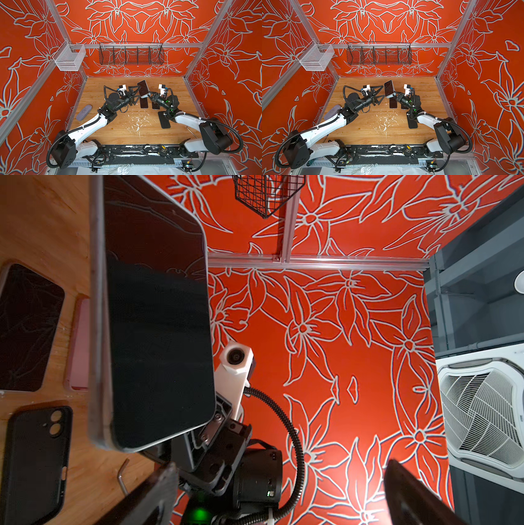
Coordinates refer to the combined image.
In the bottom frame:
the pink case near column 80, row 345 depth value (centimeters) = 34.8
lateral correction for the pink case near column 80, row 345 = left
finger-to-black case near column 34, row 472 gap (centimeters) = 39.7
